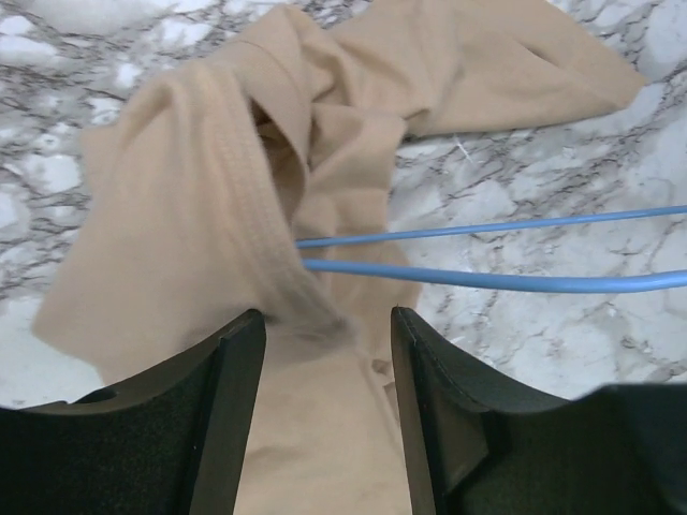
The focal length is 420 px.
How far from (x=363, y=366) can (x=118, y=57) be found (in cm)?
22.7

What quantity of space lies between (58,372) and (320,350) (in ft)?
0.550

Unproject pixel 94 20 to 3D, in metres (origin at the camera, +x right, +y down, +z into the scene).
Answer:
(-0.144, -0.138, 0.237)

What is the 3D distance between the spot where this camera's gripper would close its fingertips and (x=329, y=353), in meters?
0.083

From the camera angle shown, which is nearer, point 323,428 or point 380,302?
point 323,428

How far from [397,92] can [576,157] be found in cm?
15.7

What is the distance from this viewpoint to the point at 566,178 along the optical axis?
0.966 ft

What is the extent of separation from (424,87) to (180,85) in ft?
0.440

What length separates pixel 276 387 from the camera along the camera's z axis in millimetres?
229

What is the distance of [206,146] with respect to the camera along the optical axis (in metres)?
0.125

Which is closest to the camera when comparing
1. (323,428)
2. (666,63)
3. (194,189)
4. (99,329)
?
(194,189)

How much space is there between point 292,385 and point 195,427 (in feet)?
0.509

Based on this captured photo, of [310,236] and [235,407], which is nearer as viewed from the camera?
[235,407]

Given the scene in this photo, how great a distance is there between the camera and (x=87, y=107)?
0.241 metres

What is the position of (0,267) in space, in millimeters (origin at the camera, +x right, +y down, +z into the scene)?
(-203, 3, 243)

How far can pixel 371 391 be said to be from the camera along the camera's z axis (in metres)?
0.235

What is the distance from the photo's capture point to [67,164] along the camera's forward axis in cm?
24.3

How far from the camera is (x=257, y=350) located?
13.0cm

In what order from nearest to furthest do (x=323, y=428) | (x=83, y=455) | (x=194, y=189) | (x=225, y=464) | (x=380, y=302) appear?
(x=83, y=455) → (x=225, y=464) → (x=194, y=189) → (x=323, y=428) → (x=380, y=302)

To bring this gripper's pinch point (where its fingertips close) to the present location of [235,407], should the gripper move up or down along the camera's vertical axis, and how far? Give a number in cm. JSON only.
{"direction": "down", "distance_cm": 1.8}

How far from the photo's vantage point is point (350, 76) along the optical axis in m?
0.205

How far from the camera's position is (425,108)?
21.8cm

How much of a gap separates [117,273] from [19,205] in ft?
0.490

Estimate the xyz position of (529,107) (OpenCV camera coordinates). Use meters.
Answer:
(0.117, -0.100, 0.268)

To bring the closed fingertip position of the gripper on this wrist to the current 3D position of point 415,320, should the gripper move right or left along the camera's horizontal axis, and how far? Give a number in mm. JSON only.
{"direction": "right", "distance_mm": 27}

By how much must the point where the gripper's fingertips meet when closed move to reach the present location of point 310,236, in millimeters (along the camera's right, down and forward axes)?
(-10, -31, 51)
